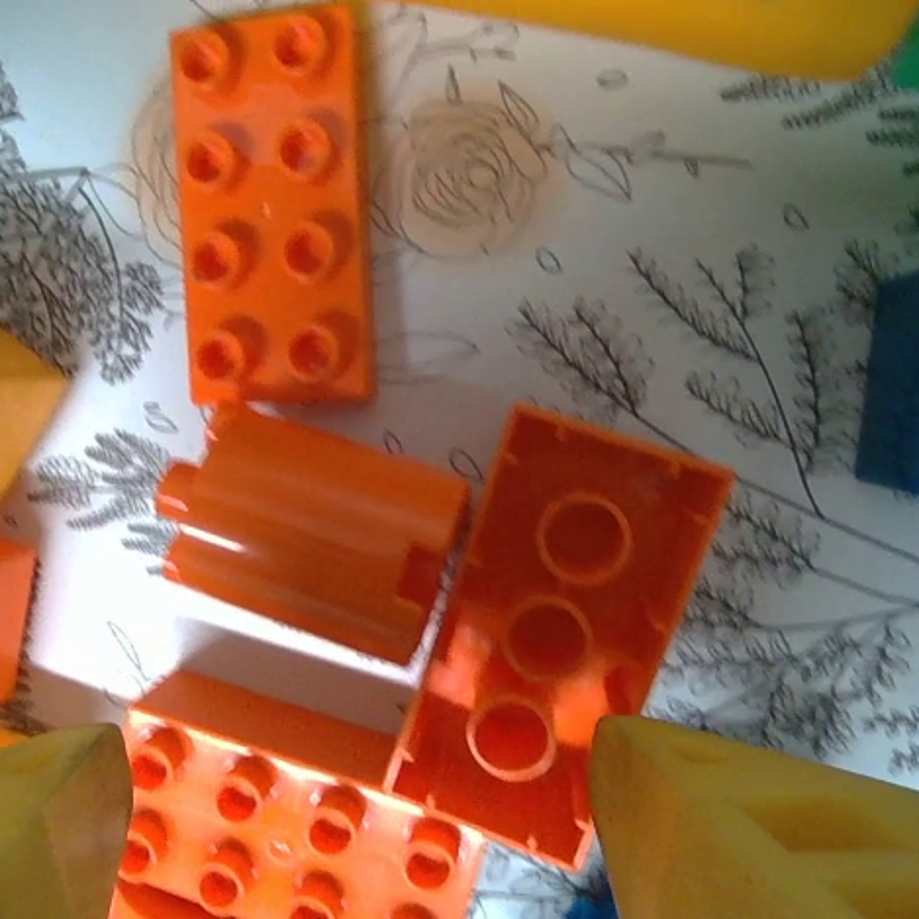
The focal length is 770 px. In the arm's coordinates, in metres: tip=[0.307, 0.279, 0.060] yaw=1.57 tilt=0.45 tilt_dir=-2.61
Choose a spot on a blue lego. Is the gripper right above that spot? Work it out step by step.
Blue lego: pixel (918, 404)
Going straight down, the gripper lands at: (396, 686)
Gap right in the picture ≈ 0.071 m
Gap up in the picture ≈ 0.041 m
Picture right, in the arm's axes = (cos(yaw), sin(yaw)) = (cos(1.57), sin(1.57)) = (0.001, 1.000)
Picture up, in the arm's axes = (-sin(yaw), cos(yaw)) = (-1.000, 0.001)
Move = gap right × picture right + gap up × picture up = 0.071 × (0.001, 1.000) + 0.041 × (-1.000, 0.001) = (-0.041, 0.071) m
Target = tip + move = (0.307, 0.279) + (-0.041, 0.071) = (0.266, 0.350) m
Distance to move = √((-0.041)² + 0.071²) = 0.082 m
Lined up (within 0.02 m)? 0.082 ≥ 0.02, so no
